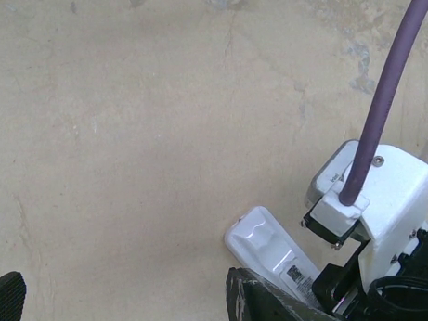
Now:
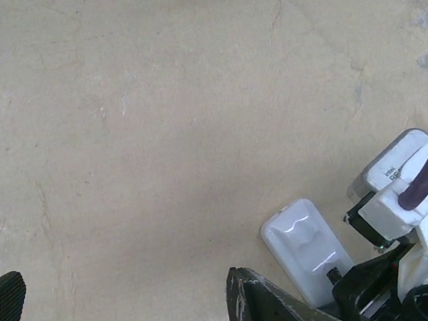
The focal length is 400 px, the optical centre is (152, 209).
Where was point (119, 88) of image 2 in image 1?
[90, 108]
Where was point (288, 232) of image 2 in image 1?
[248, 237]
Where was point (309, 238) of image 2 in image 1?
[267, 241]
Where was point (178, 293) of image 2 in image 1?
[151, 295]
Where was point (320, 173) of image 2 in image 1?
[273, 181]
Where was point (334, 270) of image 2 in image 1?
[293, 268]
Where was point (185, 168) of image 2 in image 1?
[152, 179]
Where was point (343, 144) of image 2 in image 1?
[292, 155]
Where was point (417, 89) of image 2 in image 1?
[351, 107]
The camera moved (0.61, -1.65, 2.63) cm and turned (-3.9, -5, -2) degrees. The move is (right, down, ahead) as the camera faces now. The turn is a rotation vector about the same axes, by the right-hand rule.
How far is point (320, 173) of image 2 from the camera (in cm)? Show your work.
Same point in image 1: (273, 181)
Lens distortion: small
Without the rotation = (273, 181) rotated by (3.9, 5, 2) degrees = (315, 157)
Disparity in y = 157 − 173 = -16 px
Pixels from centre = 157 − 209 = -52 px
Depth = (focal length × move down − pixels from centre × move ahead) / disparity = (400 × (-1.65) − (-52) × 2.63) / (-16) = (-660 − (-136.76)) / (-16) = -523.24 / (-16) = 32.7 cm
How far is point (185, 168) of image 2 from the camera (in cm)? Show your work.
Same point in image 1: (152, 179)
Lens distortion: small
Without the rotation = (152, 179) rotated by (3.9, 5, 2) degrees = (189, 152)
Disparity in y = 152 − 168 = -16 px
Pixels from centre = 152 − 209 = -57 px
Depth = (focal length × move down − pixels from centre × move ahead) / disparity = (400 × (-1.65) − (-57) × 2.63) / (-16) = (-660 − (-149.91)) / (-16) = -510.09 / (-16) = 31.9 cm
